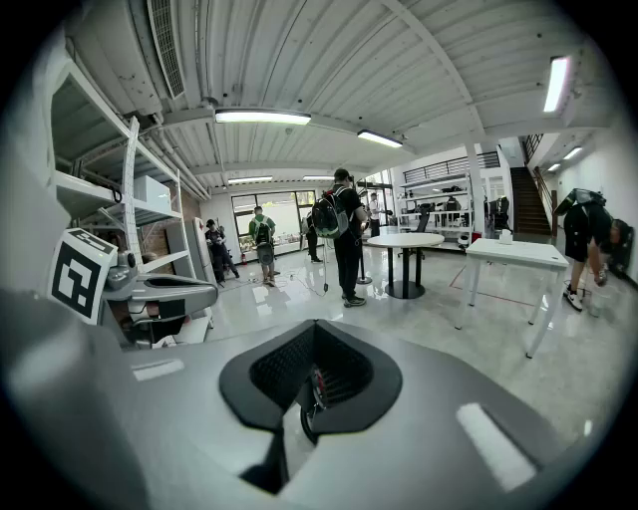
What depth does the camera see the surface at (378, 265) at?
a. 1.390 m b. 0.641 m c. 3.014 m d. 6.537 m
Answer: c
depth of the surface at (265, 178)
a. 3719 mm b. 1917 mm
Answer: a
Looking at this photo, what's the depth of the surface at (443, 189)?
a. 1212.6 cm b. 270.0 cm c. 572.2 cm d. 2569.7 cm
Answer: b
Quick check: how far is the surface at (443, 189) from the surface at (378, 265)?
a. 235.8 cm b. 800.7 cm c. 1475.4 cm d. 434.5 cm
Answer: a
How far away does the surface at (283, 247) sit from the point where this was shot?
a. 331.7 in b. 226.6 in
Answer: b
